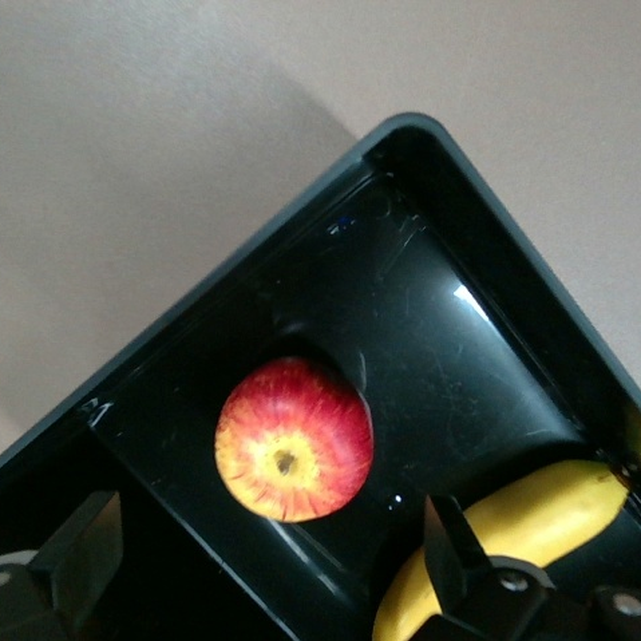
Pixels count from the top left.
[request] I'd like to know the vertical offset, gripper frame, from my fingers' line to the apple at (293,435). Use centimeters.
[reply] 1.1 centimeters up.
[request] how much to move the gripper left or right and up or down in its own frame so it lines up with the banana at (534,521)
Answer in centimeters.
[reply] 12.5 centimeters to the right; 4.3 centimeters down.
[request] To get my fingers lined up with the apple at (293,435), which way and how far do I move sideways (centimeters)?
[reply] 0.5 centimeters to the right.
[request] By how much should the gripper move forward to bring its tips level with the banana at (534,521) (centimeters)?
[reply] 9.0 centimeters.
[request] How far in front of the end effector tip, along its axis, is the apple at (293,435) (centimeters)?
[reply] 5.9 centimeters.
